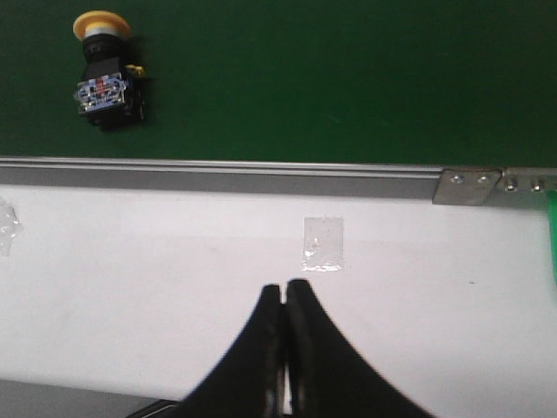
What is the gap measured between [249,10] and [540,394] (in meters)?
0.324

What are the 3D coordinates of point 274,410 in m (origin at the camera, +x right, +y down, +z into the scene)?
(-0.001, 0.028, 0.066)

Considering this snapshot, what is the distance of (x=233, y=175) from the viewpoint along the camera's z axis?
382 millimetres

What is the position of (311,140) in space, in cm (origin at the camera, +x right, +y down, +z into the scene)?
(2.1, -4.5, 30.0)

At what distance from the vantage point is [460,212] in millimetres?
338

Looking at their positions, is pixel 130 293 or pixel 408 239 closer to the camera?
pixel 408 239

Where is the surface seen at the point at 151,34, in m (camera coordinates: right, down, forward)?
(-0.096, -0.132, 0.348)

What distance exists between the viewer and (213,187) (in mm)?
383

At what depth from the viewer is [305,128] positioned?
30.3 cm

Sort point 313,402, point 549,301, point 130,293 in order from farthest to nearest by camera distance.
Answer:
point 130,293 > point 549,301 > point 313,402

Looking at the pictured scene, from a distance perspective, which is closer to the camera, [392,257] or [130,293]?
[392,257]

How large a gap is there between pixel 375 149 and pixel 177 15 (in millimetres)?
184

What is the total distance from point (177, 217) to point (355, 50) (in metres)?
0.191

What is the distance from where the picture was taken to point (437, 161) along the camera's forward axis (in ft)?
0.922

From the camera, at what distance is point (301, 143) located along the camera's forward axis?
301 mm

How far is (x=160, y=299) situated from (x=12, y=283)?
129mm

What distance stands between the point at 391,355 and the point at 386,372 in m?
0.011

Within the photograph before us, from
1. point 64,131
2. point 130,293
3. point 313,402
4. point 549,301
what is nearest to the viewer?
point 313,402

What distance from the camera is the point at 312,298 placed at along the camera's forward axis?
0.338 ft

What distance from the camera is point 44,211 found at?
402 millimetres

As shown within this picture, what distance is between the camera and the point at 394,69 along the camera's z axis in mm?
303

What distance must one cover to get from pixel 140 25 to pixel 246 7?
8.4 cm

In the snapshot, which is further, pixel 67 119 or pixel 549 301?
pixel 67 119
